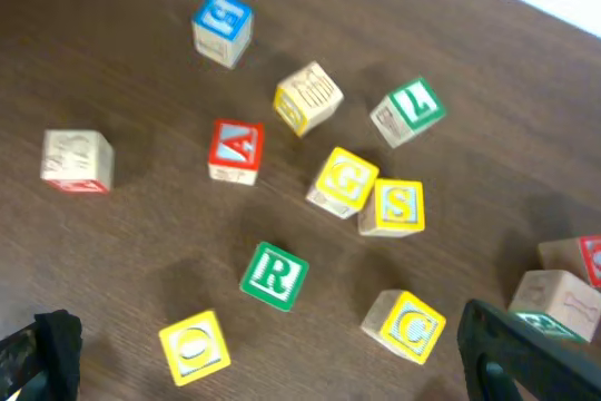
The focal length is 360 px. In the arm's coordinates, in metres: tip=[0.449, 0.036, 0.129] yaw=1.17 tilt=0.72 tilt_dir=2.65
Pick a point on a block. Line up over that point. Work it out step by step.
Block: pixel (193, 339)
Going straight down, the gripper lands at: (238, 310)
Offset right in the image ≈ -0.025 m
Offset up in the image ≈ -0.014 m
Image right, in the arm's axes = (cos(yaw), sin(yaw)) = (cos(1.17), sin(1.17)) = (0.390, 0.921)
Image up, in the arm's axes = (-sin(yaw), cos(yaw)) = (-0.921, 0.390)
Move = offset right × image right + offset up × image up = -0.025 × (0.390, 0.921) + (-0.014) × (-0.921, 0.390) = (0.003, -0.028) m
Target = tip + move = (0.449, 0.036) + (0.003, -0.028) = (0.452, 0.008) m
Distance to move = √(0.003² + (-0.028)²) = 0.028 m
Lined up already (within 0.02 m)? 0.028 ≥ 0.02, so no
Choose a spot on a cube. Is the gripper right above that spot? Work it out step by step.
Cube: pixel (308, 95)
Going straight down, the gripper lands at: (238, 310)
Offset right in the image ≈ 0.041 m
Offset up in the image ≈ 0.134 m
Image right, in the arm's axes = (cos(yaw), sin(yaw)) = (cos(1.17), sin(1.17)) = (0.390, 0.921)
Image up, in the arm's axes = (-sin(yaw), cos(yaw)) = (-0.921, 0.390)
Move = offset right × image right + offset up × image up = 0.041 × (0.390, 0.921) + 0.134 × (-0.921, 0.390) = (-0.107, 0.090) m
Target = tip + move = (0.449, 0.036) + (-0.107, 0.090) = (0.342, 0.126) m
Distance to move = √((-0.107)² + 0.090²) = 0.140 m
Lined up (within 0.02 m)? 0.140 ≥ 0.02, so no
